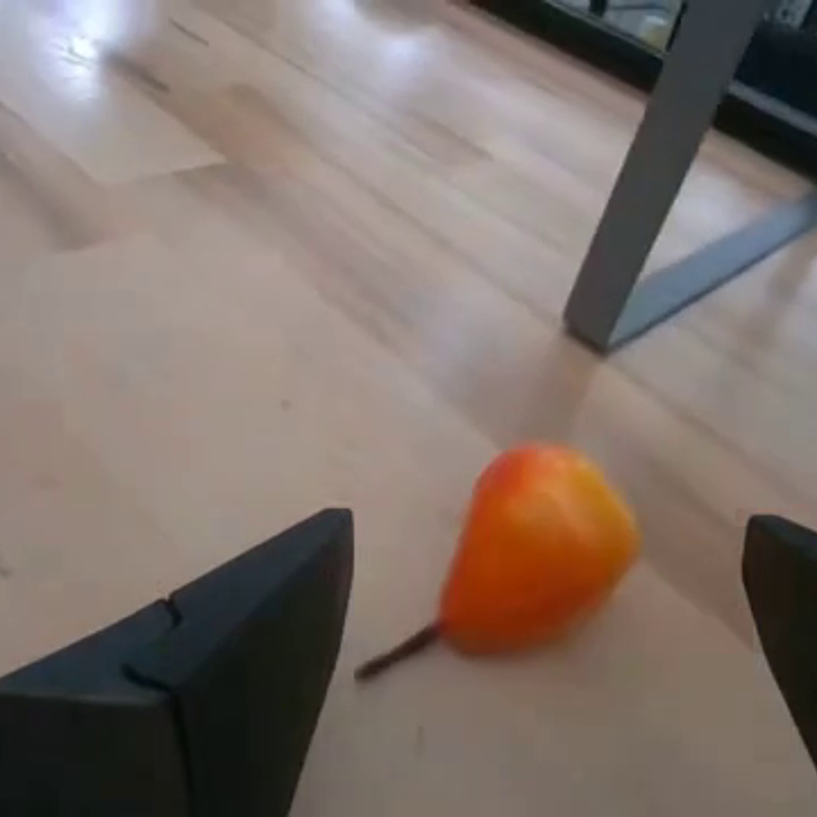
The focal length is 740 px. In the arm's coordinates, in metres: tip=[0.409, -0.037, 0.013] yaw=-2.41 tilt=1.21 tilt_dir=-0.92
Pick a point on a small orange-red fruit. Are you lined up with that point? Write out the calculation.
Small orange-red fruit: pixel (541, 545)
Spot straight below the gripper: (548, 578)
Offset right in the picture: about -0.002 m
Offset up in the picture: about 0.003 m
Picture right, in the arm's axes = (cos(yaw), sin(yaw)) = (cos(-2.41), sin(-2.41)) = (-0.744, -0.668)
Picture up, in the arm's axes = (-sin(yaw), cos(yaw)) = (0.668, -0.744)
Move = offset right * picture right + offset up * picture up = -0.002 * (-0.744, -0.668) + 0.003 * (0.668, -0.744) = (0.003, -0.001) m
Goal = tip + move = (0.409, -0.037) + (0.003, -0.001) = (0.412, -0.038) m
Length of the move = sqrt(0.003^2 + (-0.001)^2) = 0.003 m
Lined up (within 0.02 m)? 0.003 < 0.02, so yes
